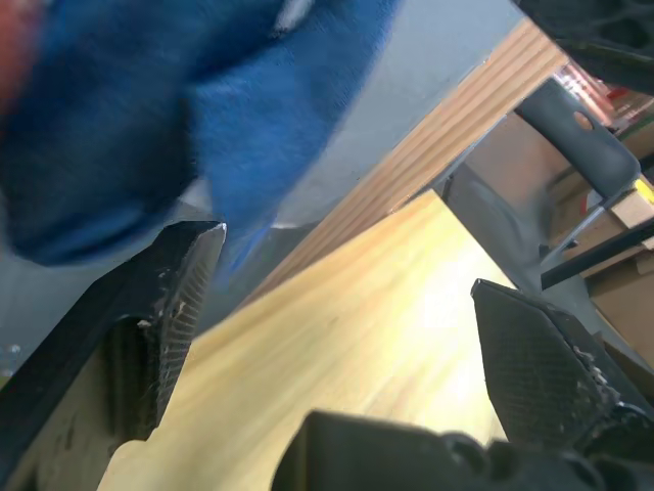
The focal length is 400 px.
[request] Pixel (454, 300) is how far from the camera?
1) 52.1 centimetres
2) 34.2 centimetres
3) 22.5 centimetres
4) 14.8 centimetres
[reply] 2
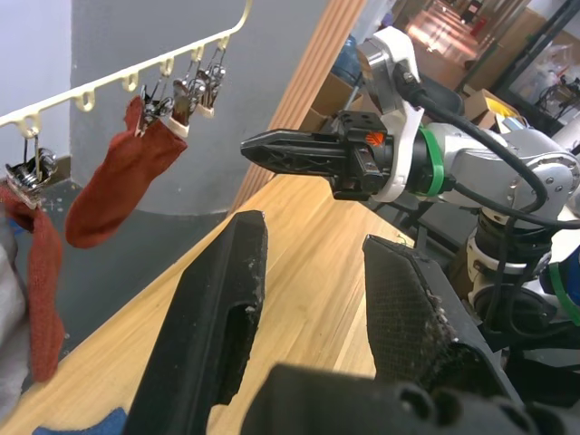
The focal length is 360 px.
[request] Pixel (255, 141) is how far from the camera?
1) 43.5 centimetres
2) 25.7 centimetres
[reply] 2
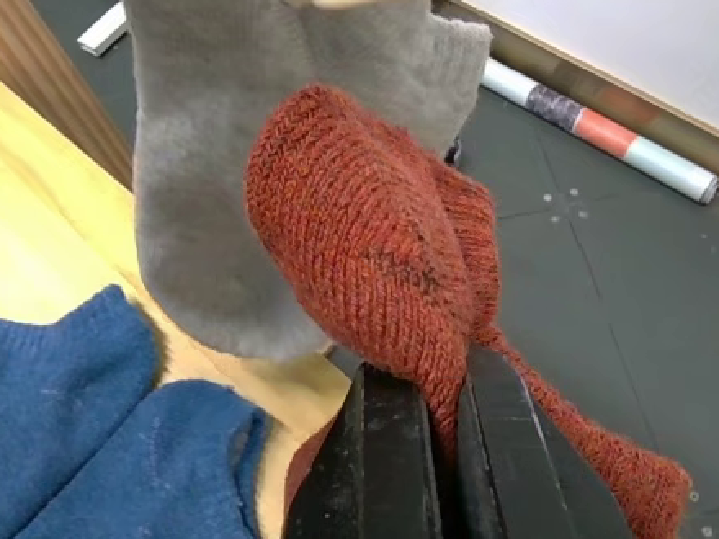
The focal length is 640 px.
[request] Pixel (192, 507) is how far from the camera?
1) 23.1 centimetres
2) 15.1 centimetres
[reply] 1
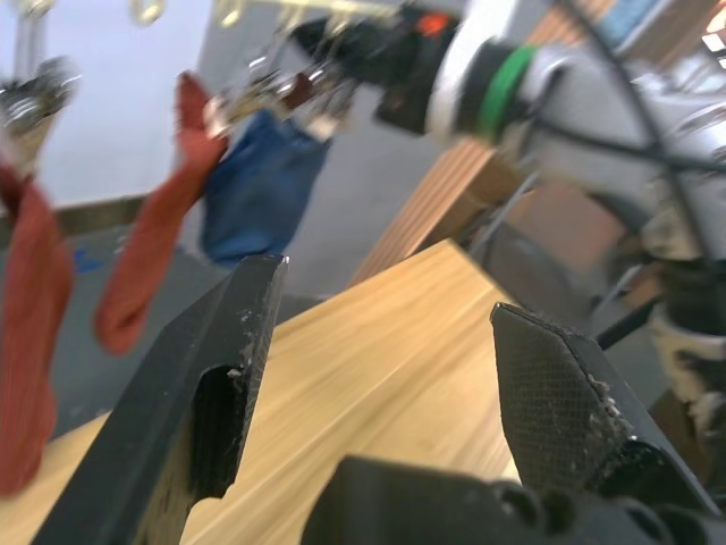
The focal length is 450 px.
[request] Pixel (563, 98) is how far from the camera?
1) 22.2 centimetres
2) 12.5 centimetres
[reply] 1
